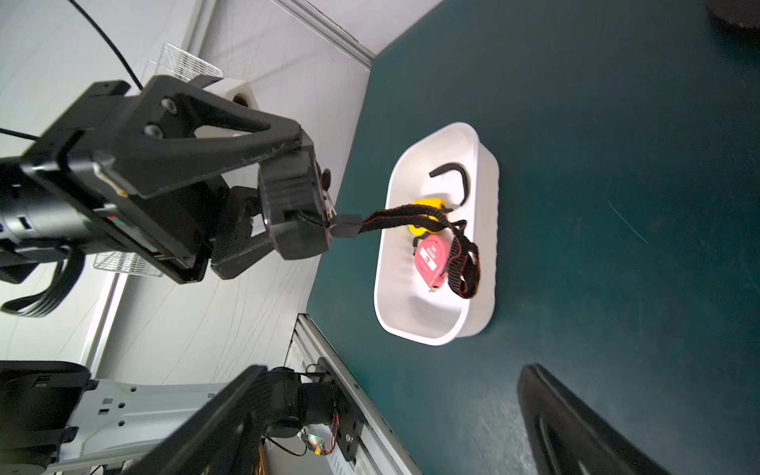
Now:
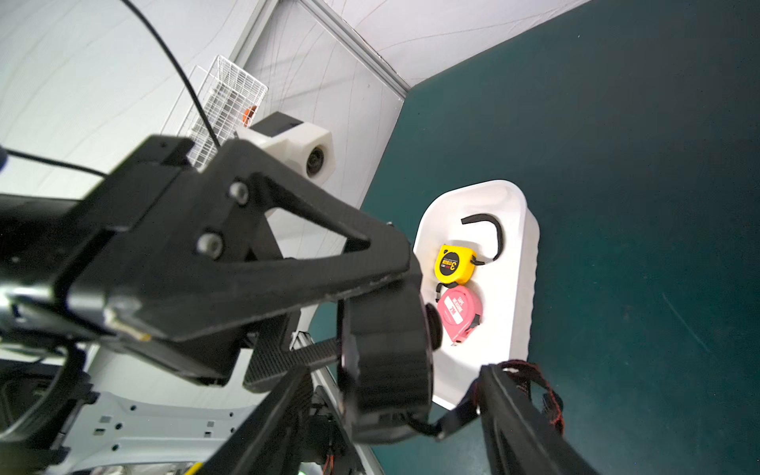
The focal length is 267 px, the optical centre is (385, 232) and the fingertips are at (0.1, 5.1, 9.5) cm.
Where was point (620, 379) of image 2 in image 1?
[574, 287]
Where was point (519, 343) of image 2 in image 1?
[485, 273]
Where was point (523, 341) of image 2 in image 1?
[490, 271]
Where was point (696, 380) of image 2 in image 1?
[638, 271]
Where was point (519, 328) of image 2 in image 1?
[484, 258]
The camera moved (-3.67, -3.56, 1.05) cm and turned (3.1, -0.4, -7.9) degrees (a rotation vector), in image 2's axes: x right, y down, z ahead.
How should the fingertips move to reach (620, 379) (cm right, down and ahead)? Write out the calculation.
Match in image 1: (574, 287)
Lens distortion: small
Corrected for the turn = (574, 287) rotated by (-3.1, 0.4, 7.9) degrees = (569, 329)
Parallax in x = 569 − 620 = -51 px
Pixels from centre = 569 − 385 = 184 px
Depth = (focal length × move right − pixels from centre × move ahead) / parallax = (267 × (-3.67) − 184 × 1.05) / (-51) = (-979.89 − 193.2) / (-51) = -1173.09 / (-51) = 23.0 cm
Right of the camera ≈ 20.2 cm
Down from the camera ≈ 12.0 cm
From the fingertips = (right, down, depth) − fingertips = (20.2, 12.0, 23.0) − (0.1, 5.1, 9.5) = (20.1, 6.9, 13.5) cm
Between the fingers? no
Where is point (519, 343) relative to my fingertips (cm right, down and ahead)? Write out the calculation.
Match in image 1: (485, 273)
Lens distortion: small, but non-square pixels can throw off triangulation
Depth by eye ≈ 27.1 cm
Right of the camera ≈ 13.5 cm
Down from the camera ≈ 10.5 cm
From the fingertips = (right, down, depth) − fingertips = (13.5, 10.5, 27.1) − (0.1, 5.1, 9.5) = (13.4, 5.4, 17.6) cm
Between the fingers? no
